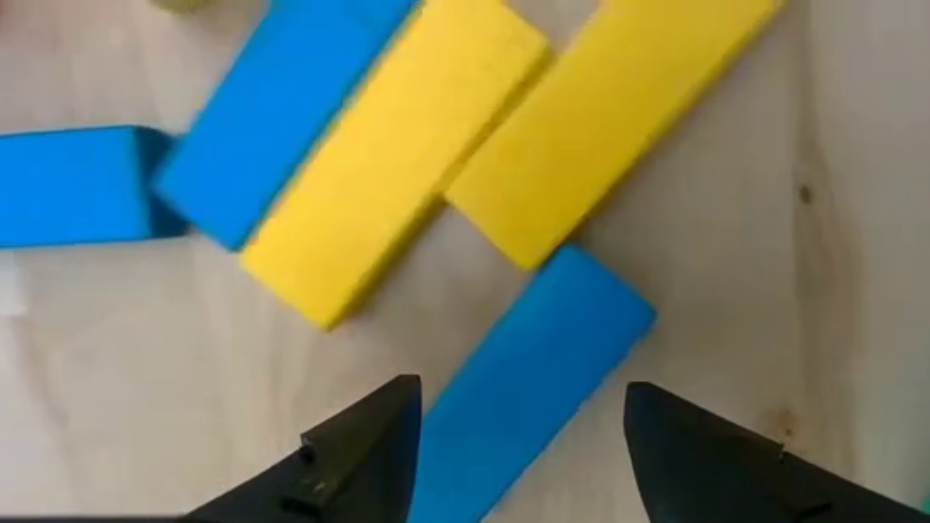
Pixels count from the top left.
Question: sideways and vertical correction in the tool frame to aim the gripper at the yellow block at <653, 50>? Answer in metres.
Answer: right: 0.023 and up: 0.067

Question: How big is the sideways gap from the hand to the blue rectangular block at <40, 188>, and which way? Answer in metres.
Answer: left: 0.108

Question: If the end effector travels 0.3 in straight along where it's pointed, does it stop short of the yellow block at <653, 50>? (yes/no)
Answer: yes

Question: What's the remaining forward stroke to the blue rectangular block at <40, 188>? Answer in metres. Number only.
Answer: 0.026

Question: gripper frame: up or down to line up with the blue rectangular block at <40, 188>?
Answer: up

